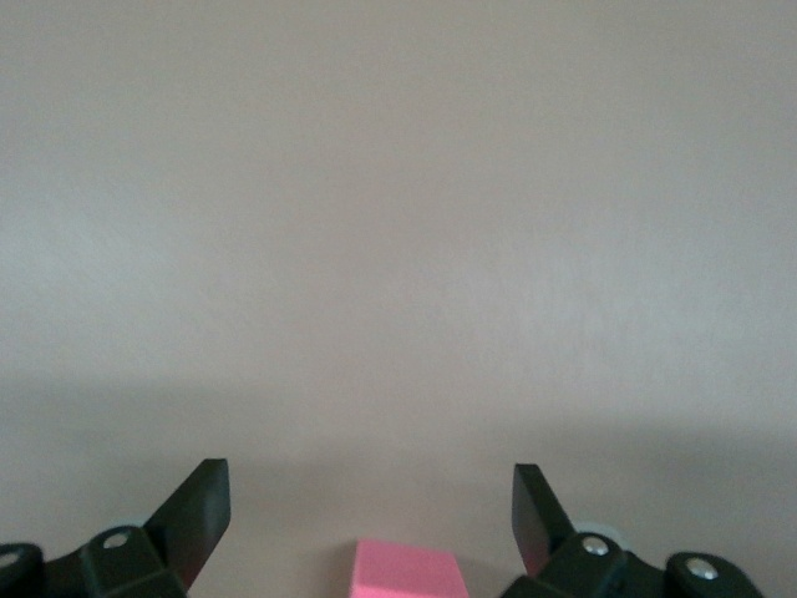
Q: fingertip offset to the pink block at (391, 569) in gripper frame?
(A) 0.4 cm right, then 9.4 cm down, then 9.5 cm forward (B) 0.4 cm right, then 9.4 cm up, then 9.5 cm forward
A
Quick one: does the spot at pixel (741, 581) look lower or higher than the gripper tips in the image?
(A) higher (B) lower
B
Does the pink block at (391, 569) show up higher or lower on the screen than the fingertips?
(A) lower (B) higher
A
